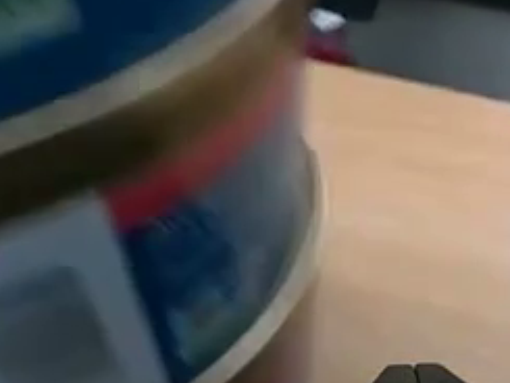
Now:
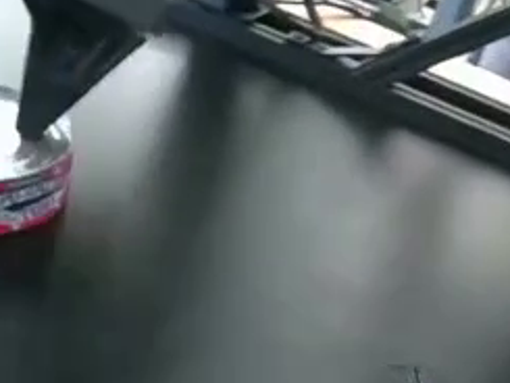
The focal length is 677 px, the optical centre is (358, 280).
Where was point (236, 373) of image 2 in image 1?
out of view
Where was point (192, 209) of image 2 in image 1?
out of view
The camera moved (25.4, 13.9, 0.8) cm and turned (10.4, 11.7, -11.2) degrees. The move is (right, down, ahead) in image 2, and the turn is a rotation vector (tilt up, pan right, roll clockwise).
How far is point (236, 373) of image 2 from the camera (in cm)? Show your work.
Same point in image 1: out of view, so can't triangulate
Estimated depth ~ 29.5 cm
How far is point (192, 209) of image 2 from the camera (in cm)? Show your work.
Same point in image 1: out of view, so can't triangulate
Estimated depth ~ 37.2 cm
